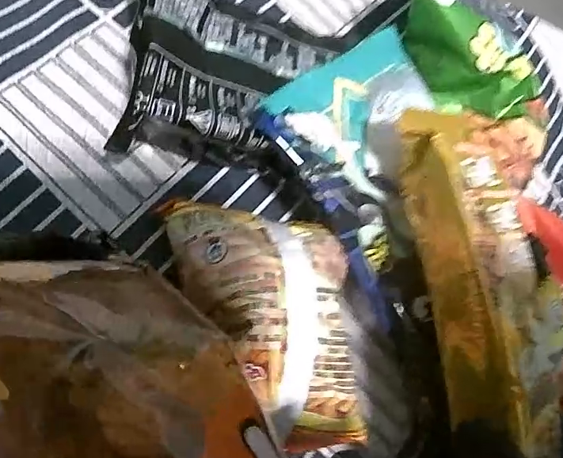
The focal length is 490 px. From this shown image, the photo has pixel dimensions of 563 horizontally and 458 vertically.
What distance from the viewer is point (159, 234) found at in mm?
177

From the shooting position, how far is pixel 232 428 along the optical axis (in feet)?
0.319

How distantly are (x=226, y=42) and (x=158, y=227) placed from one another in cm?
7.7

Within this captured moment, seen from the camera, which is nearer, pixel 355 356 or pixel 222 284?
pixel 222 284

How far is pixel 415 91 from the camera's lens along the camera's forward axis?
209 millimetres

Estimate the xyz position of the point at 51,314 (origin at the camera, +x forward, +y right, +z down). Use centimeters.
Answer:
(8.6, -4.5, 1.6)

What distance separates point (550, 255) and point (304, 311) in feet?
0.479

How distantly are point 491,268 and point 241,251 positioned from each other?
0.080 meters

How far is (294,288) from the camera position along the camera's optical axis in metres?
0.147

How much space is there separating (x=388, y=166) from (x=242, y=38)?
0.076 metres

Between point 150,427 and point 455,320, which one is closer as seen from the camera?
point 150,427

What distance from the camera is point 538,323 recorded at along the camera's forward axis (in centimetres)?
14.6

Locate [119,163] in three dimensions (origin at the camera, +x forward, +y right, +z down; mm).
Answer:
(176, -60, -26)

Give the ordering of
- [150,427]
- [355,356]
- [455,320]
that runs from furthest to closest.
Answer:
[355,356]
[455,320]
[150,427]

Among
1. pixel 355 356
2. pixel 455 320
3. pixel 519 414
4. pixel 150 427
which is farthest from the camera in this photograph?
pixel 355 356

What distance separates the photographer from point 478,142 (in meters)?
0.164

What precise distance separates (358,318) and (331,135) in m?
0.077

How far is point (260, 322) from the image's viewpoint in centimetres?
14.0

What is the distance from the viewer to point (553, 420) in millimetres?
138

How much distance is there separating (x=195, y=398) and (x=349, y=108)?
0.436 ft

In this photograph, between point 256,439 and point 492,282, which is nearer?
point 256,439

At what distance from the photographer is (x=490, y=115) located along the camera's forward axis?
21.1 cm

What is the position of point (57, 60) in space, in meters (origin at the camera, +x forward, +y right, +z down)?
(0.173, -0.085, -0.072)
